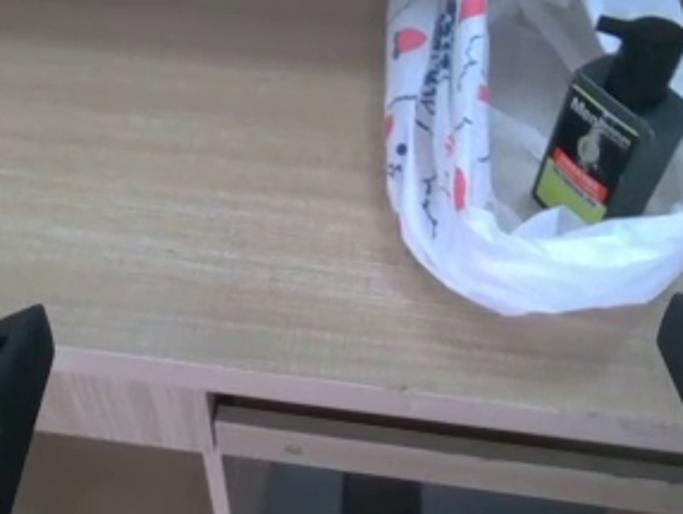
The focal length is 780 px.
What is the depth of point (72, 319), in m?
0.465
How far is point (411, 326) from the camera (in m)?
0.468
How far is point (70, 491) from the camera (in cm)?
103.3
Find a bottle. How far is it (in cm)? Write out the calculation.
Position in the image: (622, 123)
Edge pixels: (567, 99), (679, 140)
Size in the image = sqrt((679 - 567)**2 + (140 - 99)**2) = 119 px
Real size ~ 6.5 cm
Depth = focal length * real size / size in the image = 780 * 6.5 / 119 = 42.6 cm
